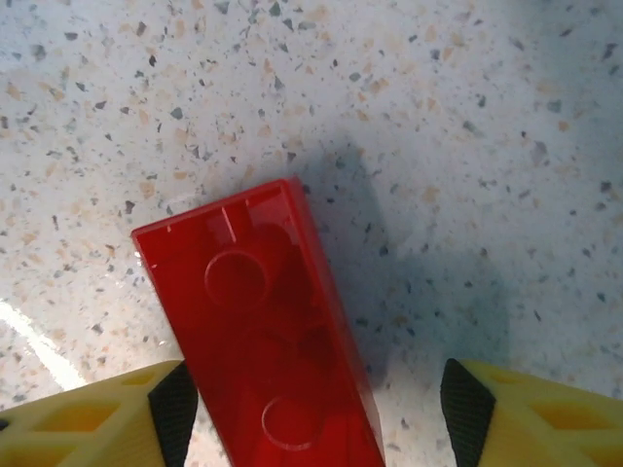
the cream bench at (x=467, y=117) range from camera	0.084 m
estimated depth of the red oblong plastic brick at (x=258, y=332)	0.073 m
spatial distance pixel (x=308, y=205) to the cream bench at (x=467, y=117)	0.041 m
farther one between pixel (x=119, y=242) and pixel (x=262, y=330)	pixel (x=119, y=242)
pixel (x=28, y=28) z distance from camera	0.089 m
